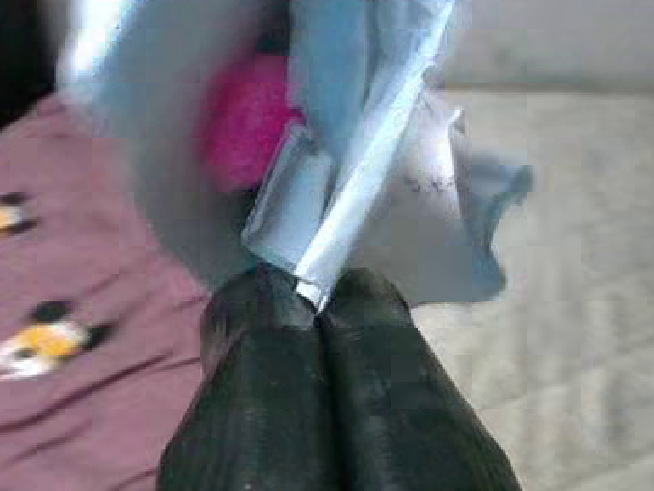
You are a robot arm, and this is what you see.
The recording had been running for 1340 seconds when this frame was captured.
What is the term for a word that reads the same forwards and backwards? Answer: Such a word is called a palindrome.
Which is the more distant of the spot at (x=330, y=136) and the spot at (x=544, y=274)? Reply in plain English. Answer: The spot at (x=544, y=274), I'd say.
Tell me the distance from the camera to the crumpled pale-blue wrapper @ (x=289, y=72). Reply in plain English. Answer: Somewhere near 9.9 cm.
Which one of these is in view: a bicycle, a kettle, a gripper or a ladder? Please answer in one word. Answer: Gripper
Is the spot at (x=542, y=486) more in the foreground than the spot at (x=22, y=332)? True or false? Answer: True
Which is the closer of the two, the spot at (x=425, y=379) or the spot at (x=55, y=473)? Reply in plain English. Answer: The spot at (x=425, y=379) is nearer the lens.
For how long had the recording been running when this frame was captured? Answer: The recording had been running for 1340 seconds.
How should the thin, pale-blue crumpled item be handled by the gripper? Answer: It should be held gently but securely, as thin material may tear or slip.
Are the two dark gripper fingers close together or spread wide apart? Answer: The two dark fingers are close together.
